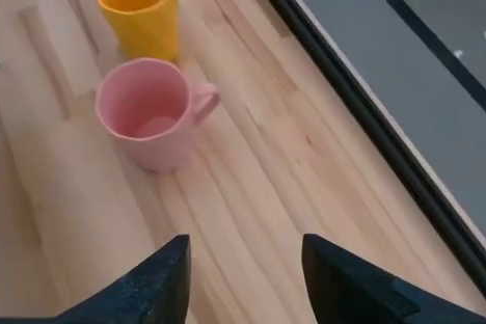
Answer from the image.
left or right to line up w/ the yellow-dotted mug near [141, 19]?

Left.

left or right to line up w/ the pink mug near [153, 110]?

Left.

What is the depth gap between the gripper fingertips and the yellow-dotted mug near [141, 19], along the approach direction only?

Approx. 30.0 cm.

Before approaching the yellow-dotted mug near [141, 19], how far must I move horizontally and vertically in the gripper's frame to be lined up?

Left: 9.0 cm / up: 10.1 cm.

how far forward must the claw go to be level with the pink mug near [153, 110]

Approx. 30.1 cm.

